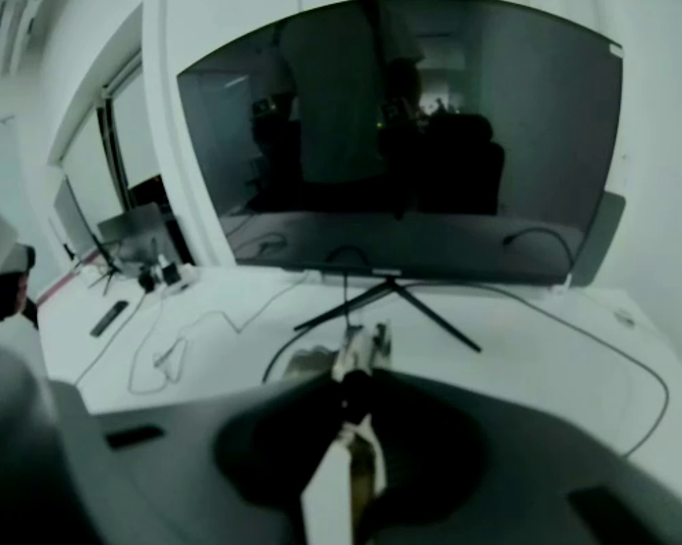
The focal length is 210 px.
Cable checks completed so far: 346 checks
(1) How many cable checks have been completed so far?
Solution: 346 checks
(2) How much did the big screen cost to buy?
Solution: The photo doesn't show the price of the screen, so I can't tell.
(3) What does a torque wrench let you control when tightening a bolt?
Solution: It lets you control how much turning force is applied to the bolt.
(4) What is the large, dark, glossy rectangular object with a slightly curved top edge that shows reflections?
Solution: It is a monitor.
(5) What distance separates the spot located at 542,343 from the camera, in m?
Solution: 0.262 meters.
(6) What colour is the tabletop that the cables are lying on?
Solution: The tabletop is white.
